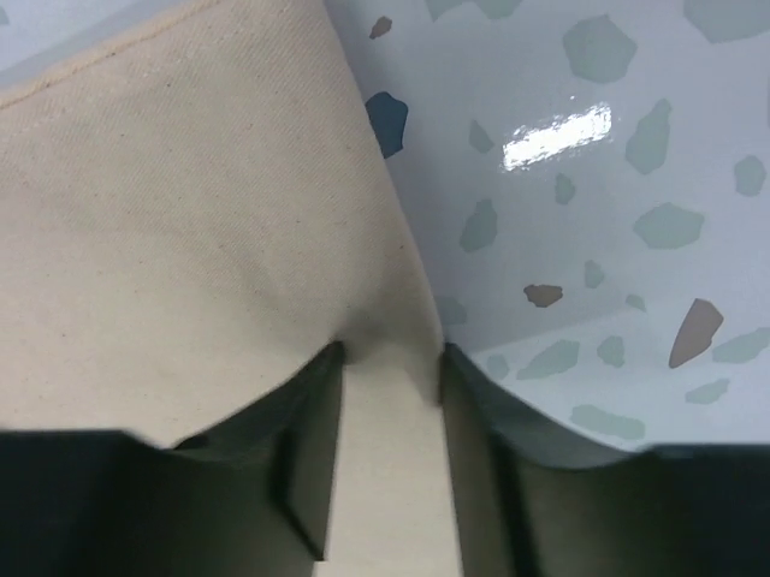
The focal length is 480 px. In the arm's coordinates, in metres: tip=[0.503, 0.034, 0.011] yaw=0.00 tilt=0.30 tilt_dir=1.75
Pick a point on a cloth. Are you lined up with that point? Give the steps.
Cloth: at (205, 227)
Spot straight below the gripper: (390, 352)
Gap right in the picture ≈ -0.047 m
Gap up in the picture ≈ 0.045 m
Picture right, in the arm's axes = (cos(yaw), sin(yaw)) = (cos(0.00), sin(0.00)) = (1.000, 0.000)
Picture up, in the arm's axes = (-sin(yaw), cos(yaw)) = (0.000, 1.000)
Move = gap right · picture right + gap up · picture up = -0.047 · (1.000, 0.000) + 0.045 · (0.000, 1.000) = (-0.047, 0.045) m
New position = tip + move = (0.503, 0.034) + (-0.047, 0.045) = (0.456, 0.079) m
Length of the move = √((-0.047)² + 0.045²) = 0.065 m
Lined up (within 0.02 m)? 0.065 ≥ 0.02, so no
